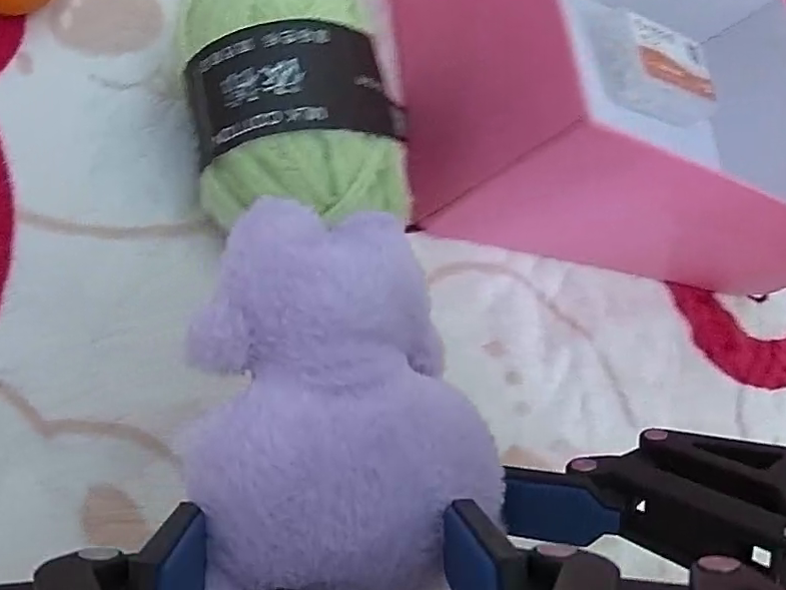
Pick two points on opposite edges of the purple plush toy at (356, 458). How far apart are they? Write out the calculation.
Actual span ≈ 7.0 cm
Edges: (191, 443), (501, 472)
Span in the image = √((501 - 191)² + (472 - 443)²) = 311 px
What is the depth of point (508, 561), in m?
0.11
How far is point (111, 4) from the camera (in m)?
0.28
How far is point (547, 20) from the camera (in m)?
0.24
